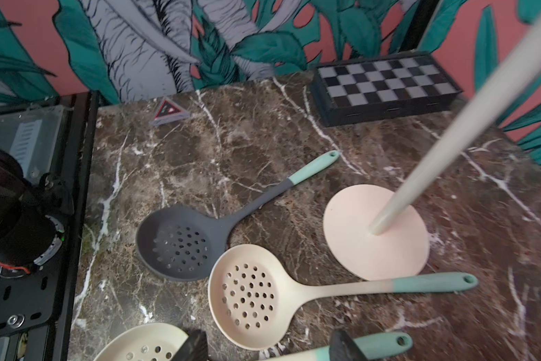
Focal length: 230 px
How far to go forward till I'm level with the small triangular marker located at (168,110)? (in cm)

39.4

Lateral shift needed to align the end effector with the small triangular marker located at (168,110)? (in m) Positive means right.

-0.184

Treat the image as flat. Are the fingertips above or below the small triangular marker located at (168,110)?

below

